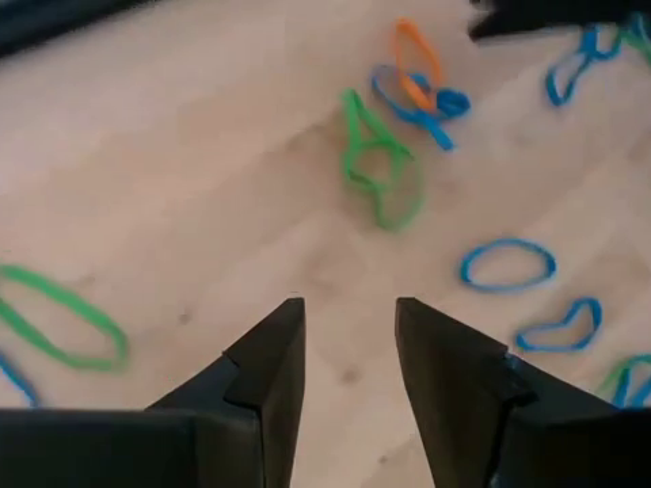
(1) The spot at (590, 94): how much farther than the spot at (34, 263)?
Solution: 14.9 cm.
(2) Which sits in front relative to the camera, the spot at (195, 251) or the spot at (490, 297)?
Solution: The spot at (195, 251).
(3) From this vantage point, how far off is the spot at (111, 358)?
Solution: 21.6 cm.
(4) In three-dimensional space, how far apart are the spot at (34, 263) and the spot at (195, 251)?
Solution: 7.9 cm.
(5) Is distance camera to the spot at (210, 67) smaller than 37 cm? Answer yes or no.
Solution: Yes.
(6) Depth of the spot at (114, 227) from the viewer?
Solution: 22.9 cm.
